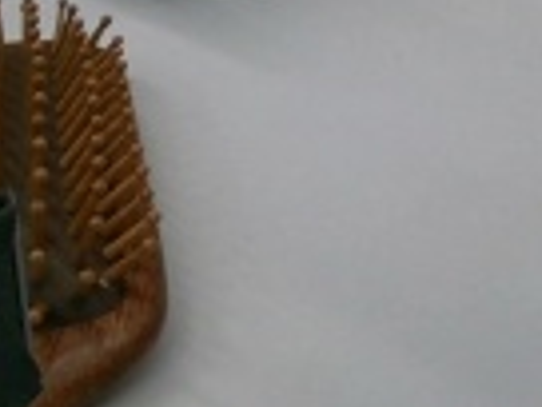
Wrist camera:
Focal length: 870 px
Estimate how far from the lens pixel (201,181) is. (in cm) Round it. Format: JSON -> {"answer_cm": 24}
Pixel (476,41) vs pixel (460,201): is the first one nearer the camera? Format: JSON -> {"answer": false}
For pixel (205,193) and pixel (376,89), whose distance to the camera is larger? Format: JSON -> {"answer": "pixel (376,89)"}
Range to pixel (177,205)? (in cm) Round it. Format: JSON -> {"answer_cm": 23}
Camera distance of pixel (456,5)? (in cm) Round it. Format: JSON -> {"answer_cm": 32}
